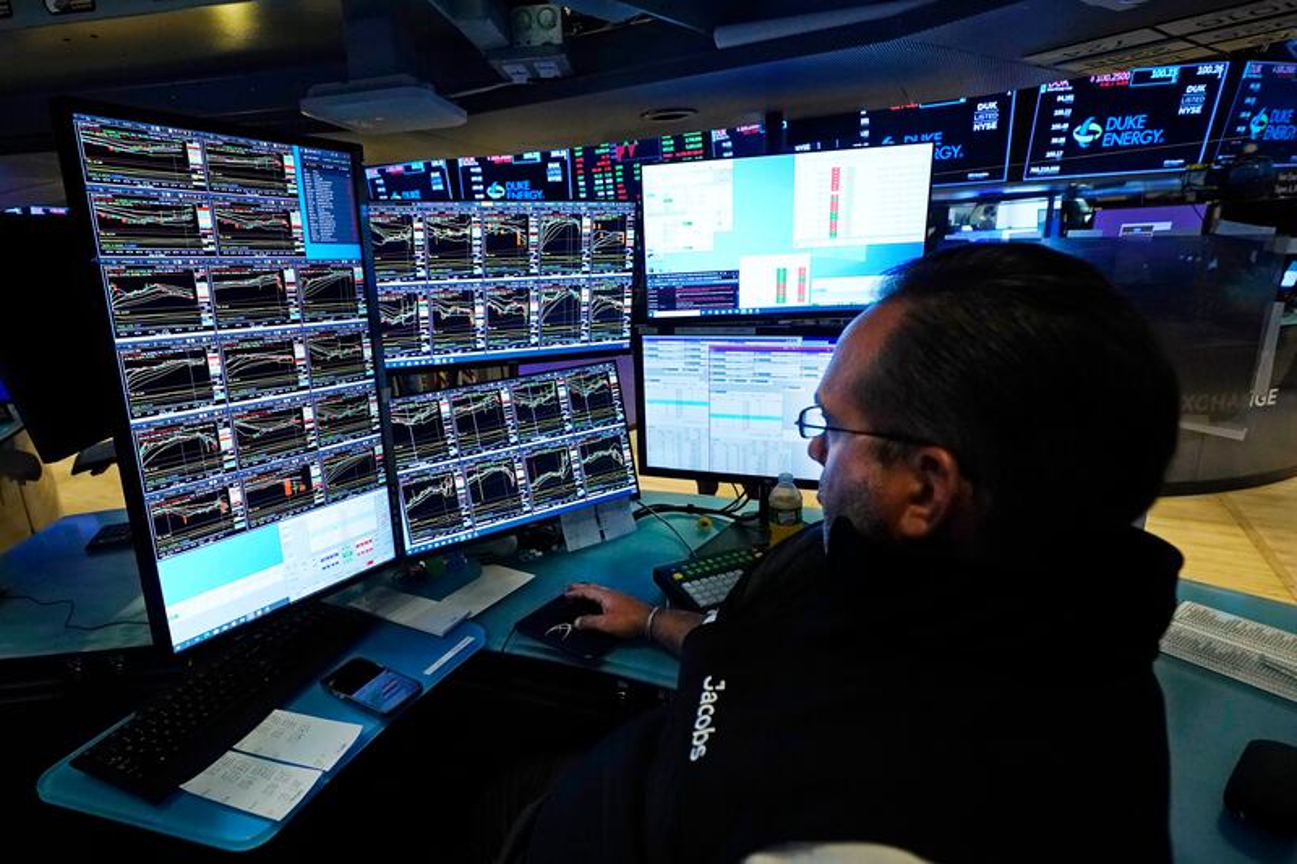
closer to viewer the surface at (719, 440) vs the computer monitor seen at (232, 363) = computer monitor seen at (232, 363)
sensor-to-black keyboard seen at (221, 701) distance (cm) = 87.5
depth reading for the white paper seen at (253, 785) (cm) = 78.3
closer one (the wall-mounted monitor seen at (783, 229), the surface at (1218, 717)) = surface at (1218, 717)
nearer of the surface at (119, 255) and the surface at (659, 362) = surface at (119, 255)
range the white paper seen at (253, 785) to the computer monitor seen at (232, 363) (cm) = 44.9
